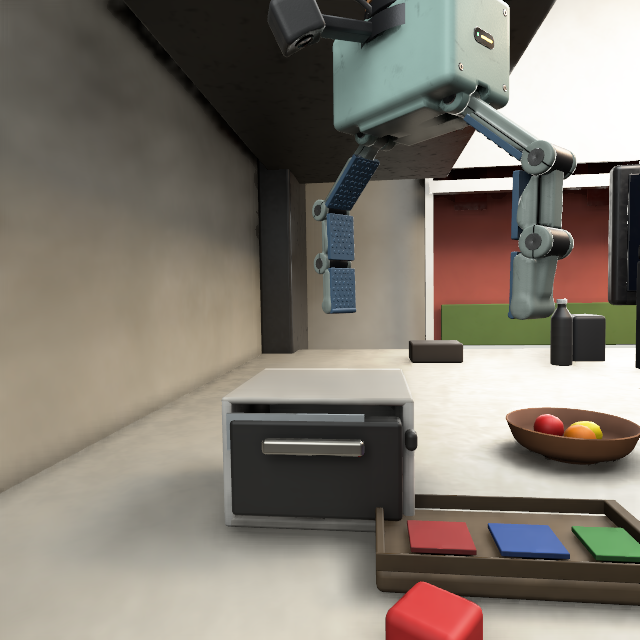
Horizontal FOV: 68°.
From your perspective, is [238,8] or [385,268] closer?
[238,8]

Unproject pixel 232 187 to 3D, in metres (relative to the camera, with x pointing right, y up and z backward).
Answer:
(-0.302, 0.458, -1.645)

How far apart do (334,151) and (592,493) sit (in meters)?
1.457

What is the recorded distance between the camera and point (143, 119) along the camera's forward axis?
1009 millimetres

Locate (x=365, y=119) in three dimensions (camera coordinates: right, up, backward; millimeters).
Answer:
(28, 125, -296)

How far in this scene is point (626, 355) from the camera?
179.4cm

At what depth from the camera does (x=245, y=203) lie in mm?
1811

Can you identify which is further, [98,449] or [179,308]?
[179,308]

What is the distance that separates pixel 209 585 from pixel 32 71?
716 mm

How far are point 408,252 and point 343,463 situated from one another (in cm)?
222.2

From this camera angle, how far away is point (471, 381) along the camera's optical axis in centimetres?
131.8

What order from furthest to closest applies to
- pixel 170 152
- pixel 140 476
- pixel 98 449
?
pixel 170 152 > pixel 98 449 > pixel 140 476

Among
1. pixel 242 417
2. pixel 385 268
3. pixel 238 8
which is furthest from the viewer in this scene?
pixel 385 268

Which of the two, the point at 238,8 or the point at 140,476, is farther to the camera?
the point at 238,8

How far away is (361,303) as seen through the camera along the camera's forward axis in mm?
2628

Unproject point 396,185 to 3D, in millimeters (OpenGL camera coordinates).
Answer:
(413, 727, -2574)

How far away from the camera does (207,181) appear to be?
1397 millimetres

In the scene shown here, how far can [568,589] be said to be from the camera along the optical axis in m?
0.371

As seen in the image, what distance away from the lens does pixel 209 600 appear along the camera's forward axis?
15.15 inches

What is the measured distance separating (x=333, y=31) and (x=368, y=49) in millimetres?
27

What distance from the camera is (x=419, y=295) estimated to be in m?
2.591

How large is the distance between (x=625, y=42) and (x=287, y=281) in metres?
2.019

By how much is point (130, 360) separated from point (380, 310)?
1.823 meters
